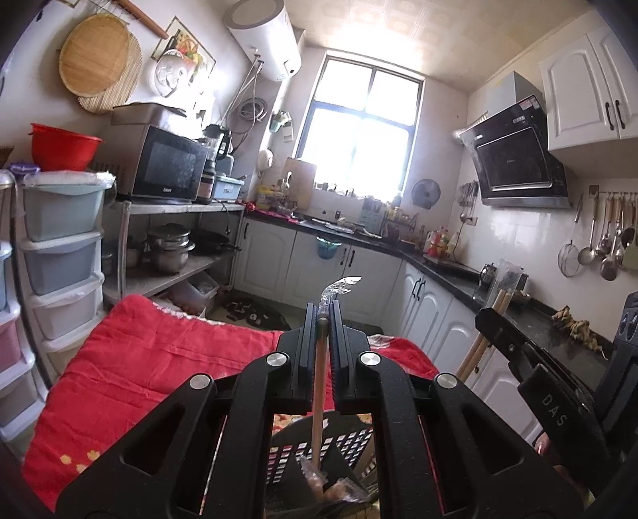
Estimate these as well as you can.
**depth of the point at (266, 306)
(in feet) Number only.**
6.3

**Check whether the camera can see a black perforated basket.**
yes

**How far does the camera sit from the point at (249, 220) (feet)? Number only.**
6.0

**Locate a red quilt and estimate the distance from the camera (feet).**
(151, 359), 1.1ft

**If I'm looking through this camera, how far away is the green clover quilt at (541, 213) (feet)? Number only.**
not visible

